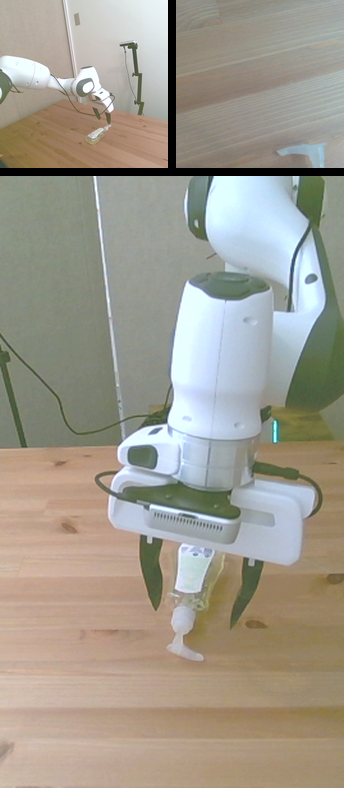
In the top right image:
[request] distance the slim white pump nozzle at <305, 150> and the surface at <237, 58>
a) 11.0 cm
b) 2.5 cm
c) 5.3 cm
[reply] a
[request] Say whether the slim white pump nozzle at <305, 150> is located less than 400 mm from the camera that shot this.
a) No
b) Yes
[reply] b
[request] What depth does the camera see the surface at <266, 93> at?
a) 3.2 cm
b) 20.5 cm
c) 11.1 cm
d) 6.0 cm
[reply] b
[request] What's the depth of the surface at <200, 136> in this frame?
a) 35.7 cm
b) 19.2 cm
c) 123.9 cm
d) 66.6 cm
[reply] b
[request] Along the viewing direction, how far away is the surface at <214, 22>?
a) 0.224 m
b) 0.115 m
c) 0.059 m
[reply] a
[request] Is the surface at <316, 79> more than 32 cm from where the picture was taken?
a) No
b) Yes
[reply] a
